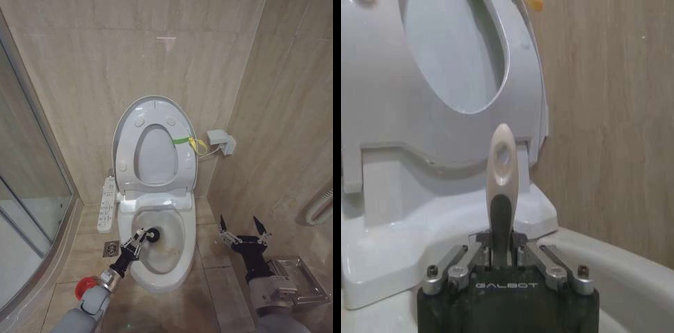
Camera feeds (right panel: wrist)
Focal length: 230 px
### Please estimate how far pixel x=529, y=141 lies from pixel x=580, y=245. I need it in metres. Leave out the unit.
0.186

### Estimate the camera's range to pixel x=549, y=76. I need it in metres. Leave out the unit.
0.883

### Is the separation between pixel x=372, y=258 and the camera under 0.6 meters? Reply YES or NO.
YES

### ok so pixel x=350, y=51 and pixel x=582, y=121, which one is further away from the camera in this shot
pixel x=582, y=121

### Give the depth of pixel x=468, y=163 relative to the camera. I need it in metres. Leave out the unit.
0.410

